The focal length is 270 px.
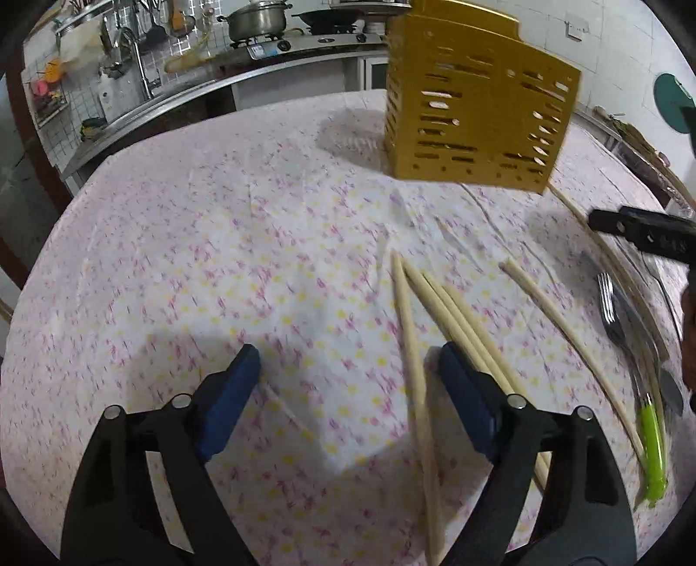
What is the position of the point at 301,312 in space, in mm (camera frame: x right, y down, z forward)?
(-22, 17, 130)

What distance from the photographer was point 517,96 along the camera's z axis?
134mm

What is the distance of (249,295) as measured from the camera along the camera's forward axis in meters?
0.135

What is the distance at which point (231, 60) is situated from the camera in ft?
2.436

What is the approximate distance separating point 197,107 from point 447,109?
914mm

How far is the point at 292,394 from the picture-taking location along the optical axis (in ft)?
0.347

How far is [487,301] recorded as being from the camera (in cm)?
13.1

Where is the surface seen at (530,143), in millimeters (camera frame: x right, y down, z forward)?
(152, -112, 164)

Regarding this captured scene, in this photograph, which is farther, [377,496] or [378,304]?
[378,304]

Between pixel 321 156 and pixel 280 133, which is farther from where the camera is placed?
pixel 280 133

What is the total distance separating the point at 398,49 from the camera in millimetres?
126

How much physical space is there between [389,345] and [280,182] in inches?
5.78

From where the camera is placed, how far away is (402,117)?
0.162m

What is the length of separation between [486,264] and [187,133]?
1.340ft

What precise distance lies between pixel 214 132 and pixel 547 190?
0.394 metres

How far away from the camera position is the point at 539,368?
106 millimetres

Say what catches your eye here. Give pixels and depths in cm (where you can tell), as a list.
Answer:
- green-handled fork [631,362]
- sink [144,87]
- yellow slotted utensil holder [474,105]: 14.7 cm

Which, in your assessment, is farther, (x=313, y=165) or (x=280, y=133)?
(x=280, y=133)
